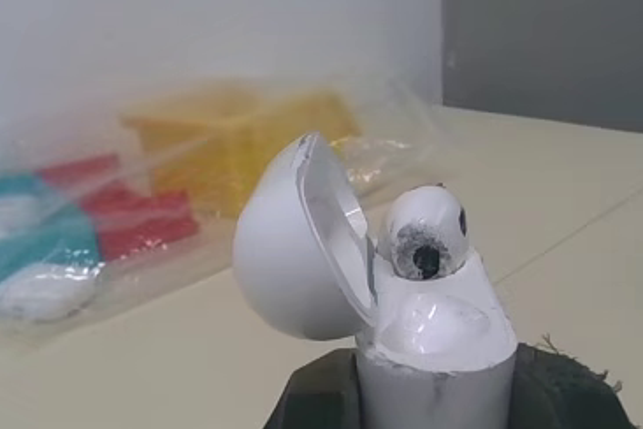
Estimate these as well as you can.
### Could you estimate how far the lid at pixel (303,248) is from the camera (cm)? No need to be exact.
About 8cm

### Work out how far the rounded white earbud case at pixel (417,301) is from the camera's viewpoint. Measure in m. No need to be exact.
About 0.08m

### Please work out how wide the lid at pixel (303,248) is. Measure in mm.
About 16mm

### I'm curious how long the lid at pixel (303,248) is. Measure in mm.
About 24mm

